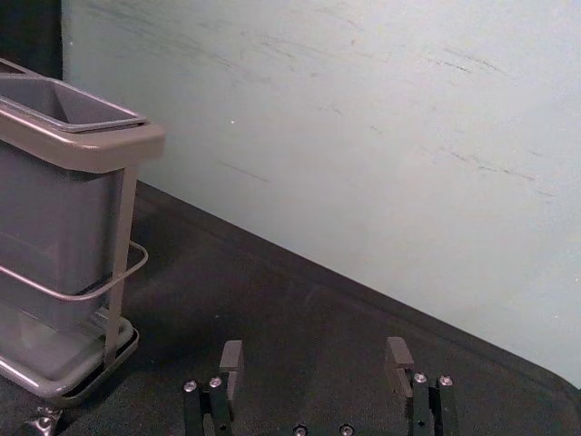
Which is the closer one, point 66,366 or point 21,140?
point 21,140

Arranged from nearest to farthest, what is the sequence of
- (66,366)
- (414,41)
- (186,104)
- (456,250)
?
(66,366) < (414,41) < (456,250) < (186,104)

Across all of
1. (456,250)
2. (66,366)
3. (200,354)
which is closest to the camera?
(66,366)

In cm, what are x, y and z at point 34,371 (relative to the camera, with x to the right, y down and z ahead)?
(-14.6, 8.7, 20.3)

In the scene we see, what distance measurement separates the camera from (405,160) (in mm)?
633

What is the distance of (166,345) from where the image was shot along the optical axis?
26.8 cm

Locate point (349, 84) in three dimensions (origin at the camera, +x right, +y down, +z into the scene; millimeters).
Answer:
(102, -232, 618)

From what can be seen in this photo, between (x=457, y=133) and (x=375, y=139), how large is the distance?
5.32 inches

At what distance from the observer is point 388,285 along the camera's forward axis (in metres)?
0.730

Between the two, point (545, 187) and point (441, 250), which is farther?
point (441, 250)

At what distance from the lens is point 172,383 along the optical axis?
245mm

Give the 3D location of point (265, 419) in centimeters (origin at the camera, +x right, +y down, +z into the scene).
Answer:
(-1.7, 14.0, 24.9)

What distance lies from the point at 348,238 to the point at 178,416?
0.534 metres

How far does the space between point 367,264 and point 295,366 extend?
1.520 feet

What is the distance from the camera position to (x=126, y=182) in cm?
17.1

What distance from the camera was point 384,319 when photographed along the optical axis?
37.0 centimetres

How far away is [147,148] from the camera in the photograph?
0.171 m

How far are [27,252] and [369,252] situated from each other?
24.13 inches

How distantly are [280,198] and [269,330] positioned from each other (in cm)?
44.3

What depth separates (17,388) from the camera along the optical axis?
0.209 m

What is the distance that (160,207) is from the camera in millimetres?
429

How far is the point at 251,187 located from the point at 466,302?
48.3 cm
